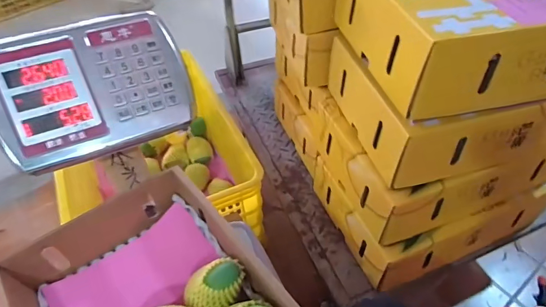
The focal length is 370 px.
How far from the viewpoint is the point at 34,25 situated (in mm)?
1981

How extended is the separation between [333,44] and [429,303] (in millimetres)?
682

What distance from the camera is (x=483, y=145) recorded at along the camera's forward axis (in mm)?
562

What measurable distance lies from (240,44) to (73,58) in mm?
672

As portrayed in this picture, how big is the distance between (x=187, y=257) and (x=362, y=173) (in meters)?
0.32

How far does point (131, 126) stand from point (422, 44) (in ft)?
1.27

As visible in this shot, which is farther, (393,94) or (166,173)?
(166,173)

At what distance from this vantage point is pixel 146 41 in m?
0.53

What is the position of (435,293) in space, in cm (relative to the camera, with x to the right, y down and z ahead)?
(41.9, 36.0, 91.0)

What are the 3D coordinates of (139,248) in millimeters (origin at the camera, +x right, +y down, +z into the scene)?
(-211, 153, 602)

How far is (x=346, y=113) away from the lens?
705mm

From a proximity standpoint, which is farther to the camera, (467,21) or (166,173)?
(166,173)

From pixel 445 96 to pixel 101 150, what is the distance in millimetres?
460

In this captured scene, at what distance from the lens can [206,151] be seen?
121.8cm

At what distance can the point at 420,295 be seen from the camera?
0.91 m

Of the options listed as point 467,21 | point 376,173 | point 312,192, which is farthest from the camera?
point 312,192

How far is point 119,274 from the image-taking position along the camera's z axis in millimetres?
581

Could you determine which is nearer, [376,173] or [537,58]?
[537,58]

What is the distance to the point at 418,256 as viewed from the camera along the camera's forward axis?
0.67 m

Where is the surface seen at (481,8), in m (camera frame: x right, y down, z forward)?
(0.271, -0.187, 0.474)

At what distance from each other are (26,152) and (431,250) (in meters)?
0.65

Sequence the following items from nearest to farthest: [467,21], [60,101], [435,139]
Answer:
1. [467,21]
2. [60,101]
3. [435,139]

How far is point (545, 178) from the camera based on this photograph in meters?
0.70
